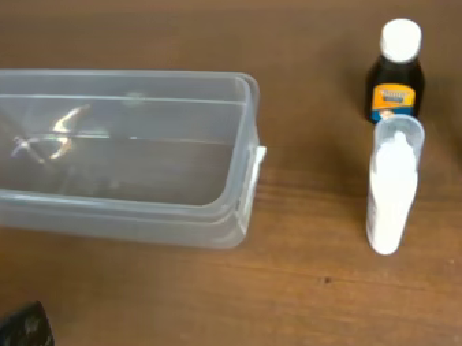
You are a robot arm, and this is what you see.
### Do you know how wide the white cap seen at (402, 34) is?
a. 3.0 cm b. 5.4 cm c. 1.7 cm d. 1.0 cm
a.

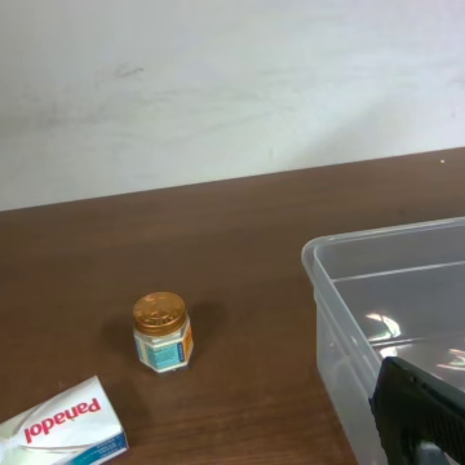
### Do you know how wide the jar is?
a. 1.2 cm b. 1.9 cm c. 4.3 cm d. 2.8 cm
c.

